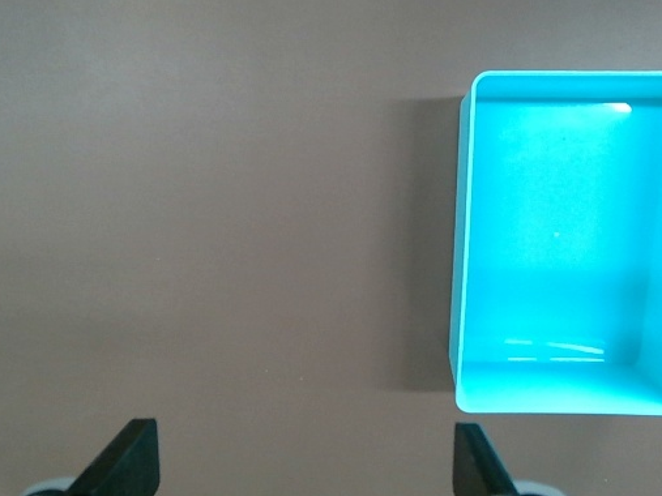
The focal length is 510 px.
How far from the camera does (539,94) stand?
0.51 m

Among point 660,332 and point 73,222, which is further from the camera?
point 73,222

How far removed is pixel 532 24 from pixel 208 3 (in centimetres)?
33.7

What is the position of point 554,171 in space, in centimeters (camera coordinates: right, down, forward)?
(24.2, -8.3, 54.0)

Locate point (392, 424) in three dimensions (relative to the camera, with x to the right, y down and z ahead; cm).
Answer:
(7.4, 21.3, 60.4)

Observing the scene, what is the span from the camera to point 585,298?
563mm

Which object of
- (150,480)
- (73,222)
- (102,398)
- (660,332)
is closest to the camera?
(150,480)

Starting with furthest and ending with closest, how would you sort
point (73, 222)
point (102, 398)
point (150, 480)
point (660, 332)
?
point (102, 398) → point (73, 222) → point (660, 332) → point (150, 480)

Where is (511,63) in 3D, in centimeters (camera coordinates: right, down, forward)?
(18.9, -19.3, 52.2)

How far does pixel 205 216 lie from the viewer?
1.874 feet

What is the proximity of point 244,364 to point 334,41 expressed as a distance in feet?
1.24

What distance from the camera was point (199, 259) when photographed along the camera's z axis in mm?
581

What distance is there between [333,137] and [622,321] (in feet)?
1.27

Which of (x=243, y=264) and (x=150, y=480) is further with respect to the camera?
(x=243, y=264)

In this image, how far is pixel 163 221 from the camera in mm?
575

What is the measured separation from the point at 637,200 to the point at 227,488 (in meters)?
0.59

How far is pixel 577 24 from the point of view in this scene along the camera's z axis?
511 millimetres

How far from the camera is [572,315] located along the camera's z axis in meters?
0.57

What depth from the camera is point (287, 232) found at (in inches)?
22.41

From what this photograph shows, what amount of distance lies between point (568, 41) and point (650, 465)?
50.4cm

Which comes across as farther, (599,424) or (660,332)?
(599,424)

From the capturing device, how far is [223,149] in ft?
1.83

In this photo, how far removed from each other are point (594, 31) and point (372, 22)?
0.23m
